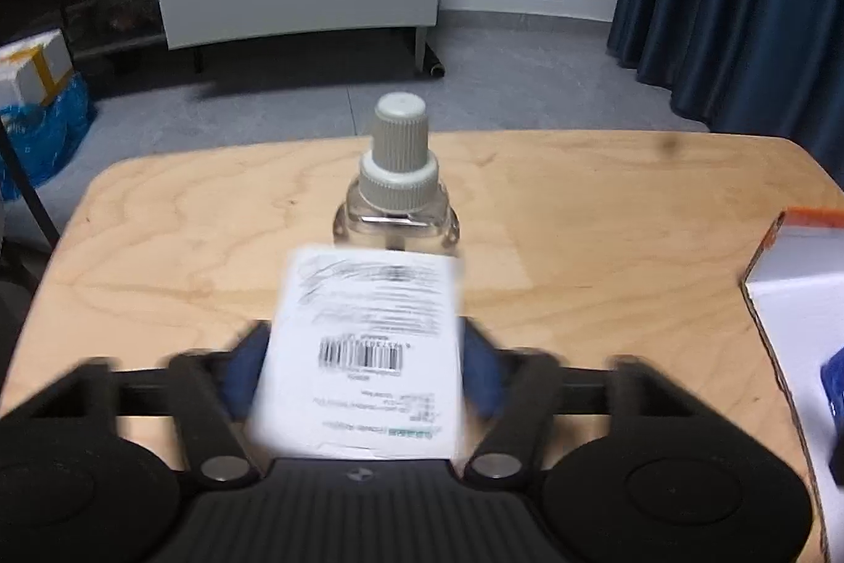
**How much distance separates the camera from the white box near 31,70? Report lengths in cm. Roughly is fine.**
78 cm.

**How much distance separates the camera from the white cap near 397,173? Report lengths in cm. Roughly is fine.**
15 cm.

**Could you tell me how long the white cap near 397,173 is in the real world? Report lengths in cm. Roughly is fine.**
4 cm.

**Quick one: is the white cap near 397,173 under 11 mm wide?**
No.

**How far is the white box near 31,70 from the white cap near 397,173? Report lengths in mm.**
1024 mm.

